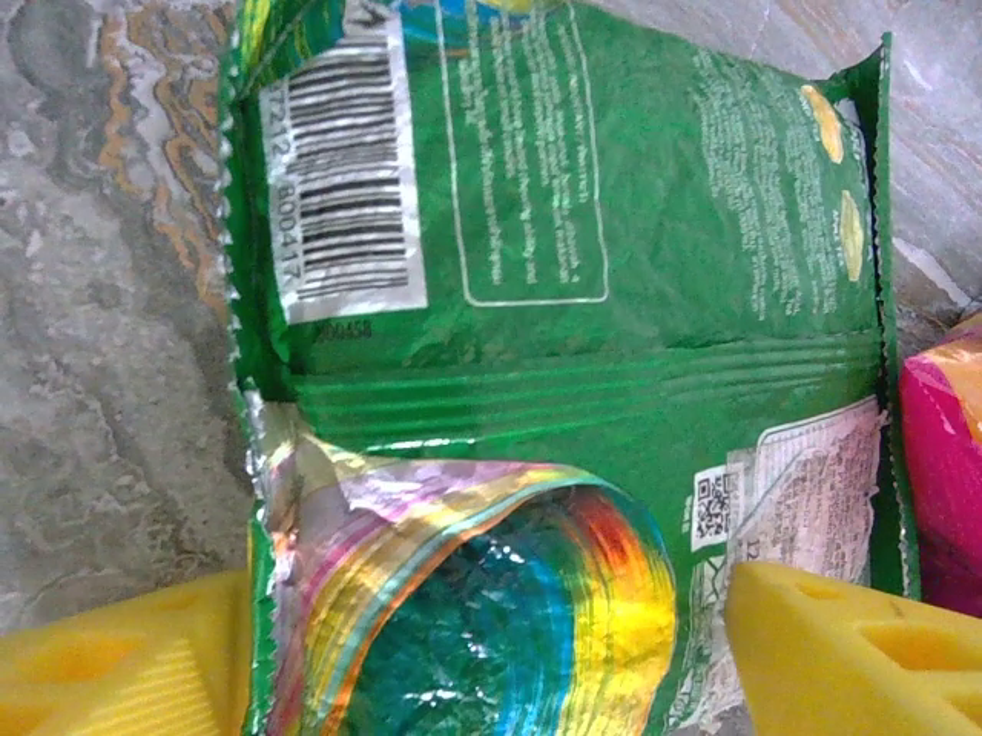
Question: Viewed in portrait after an anticlockwise quarter-turn, does the pink packet at (944, 460) lie toward the bottom or top?
Answer: top

Question: Shove the pink packet at (944, 460) toward the green packet at (583, 215): does it go right or left in this picture?
Answer: left

Question: Moving straight at a fixed speed, which of the green packet at (583, 215) or the pink packet at (944, 460) would take the camera fewer seconds to touch?
Answer: the green packet

Question: If you index the photo as a matrix with rows counted from the top, does the green packet at (583, 215) sit in an earlier row than the pink packet at (944, 460)?
Answer: yes

